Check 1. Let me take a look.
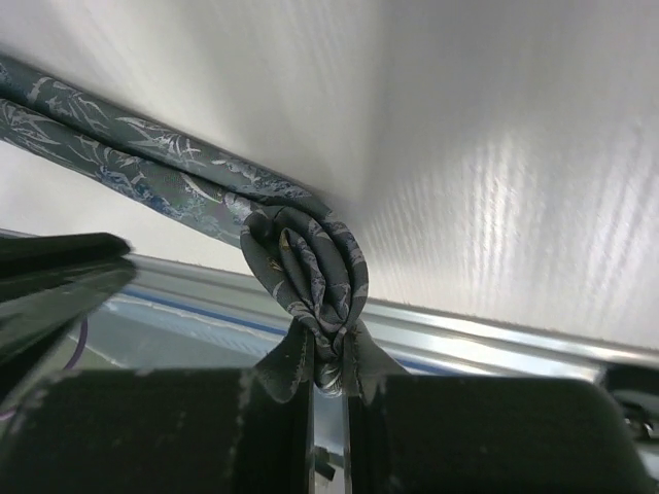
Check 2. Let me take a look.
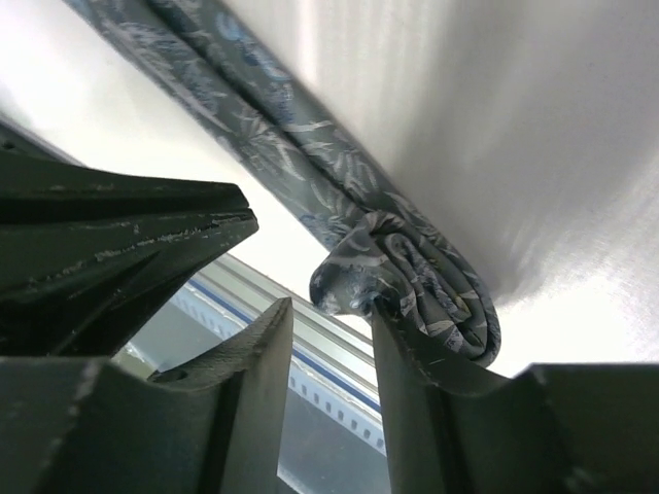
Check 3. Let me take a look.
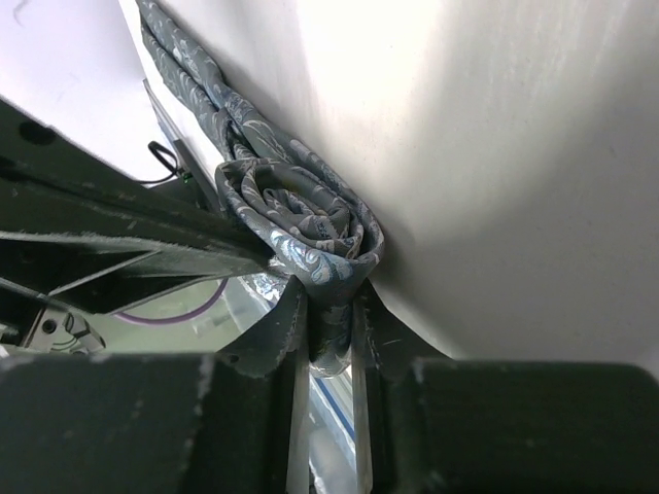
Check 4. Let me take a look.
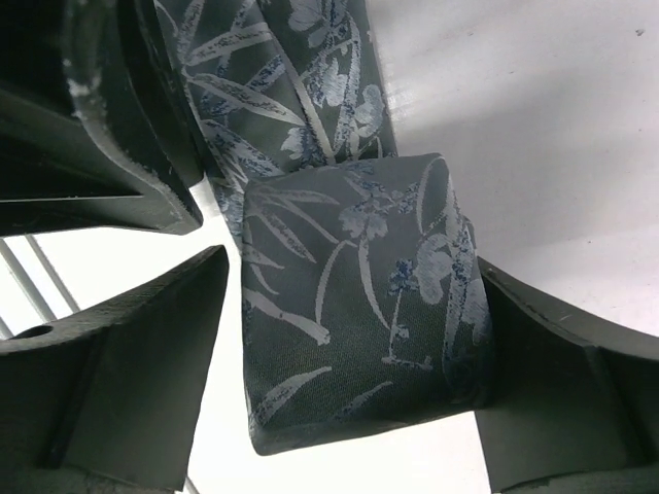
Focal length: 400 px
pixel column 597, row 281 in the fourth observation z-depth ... 15cm
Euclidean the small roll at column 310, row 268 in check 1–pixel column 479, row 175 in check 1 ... 6cm
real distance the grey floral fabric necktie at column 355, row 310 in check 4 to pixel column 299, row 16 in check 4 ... 9cm
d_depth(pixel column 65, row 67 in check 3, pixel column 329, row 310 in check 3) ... 42cm
